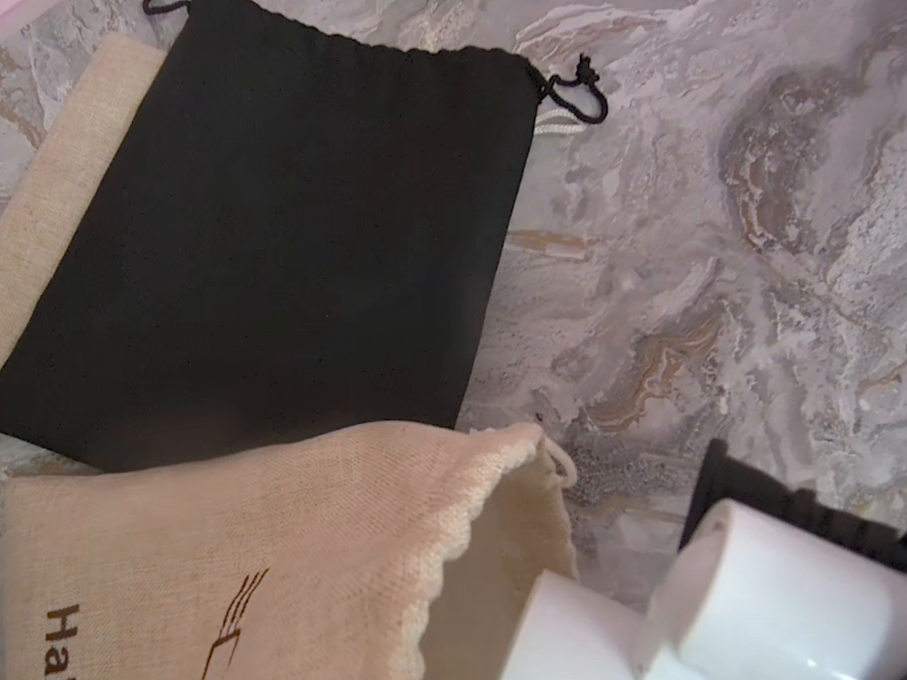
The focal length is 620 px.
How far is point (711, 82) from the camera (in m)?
0.333
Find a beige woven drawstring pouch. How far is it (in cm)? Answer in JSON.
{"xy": [223, 626], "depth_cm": 17.1}
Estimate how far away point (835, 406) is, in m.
0.281
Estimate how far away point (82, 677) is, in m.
0.206
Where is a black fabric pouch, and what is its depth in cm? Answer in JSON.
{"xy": [266, 296], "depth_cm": 28.4}
